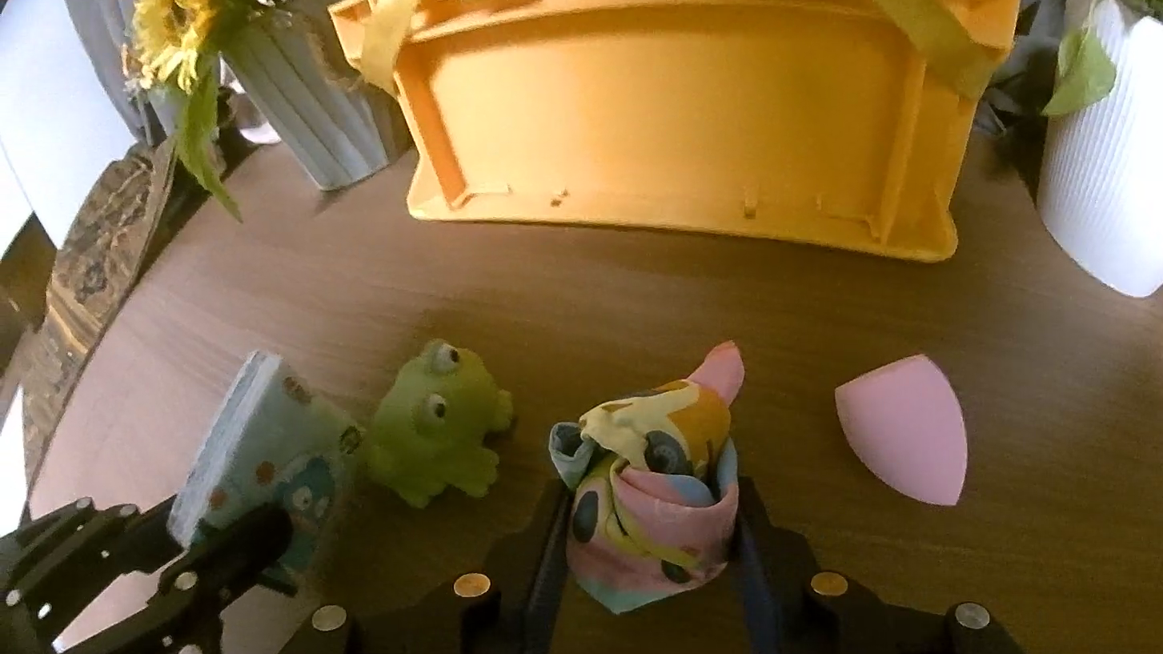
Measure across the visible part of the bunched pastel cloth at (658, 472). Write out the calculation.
Actual size ≈ 4.6 cm
Edge pixels: (632, 396), (699, 587)
Size in the image = √((699 − 632)² + (587 − 396)²) = 202 px
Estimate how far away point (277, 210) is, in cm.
32.9
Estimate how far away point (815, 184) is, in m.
0.194
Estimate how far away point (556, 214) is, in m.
0.229
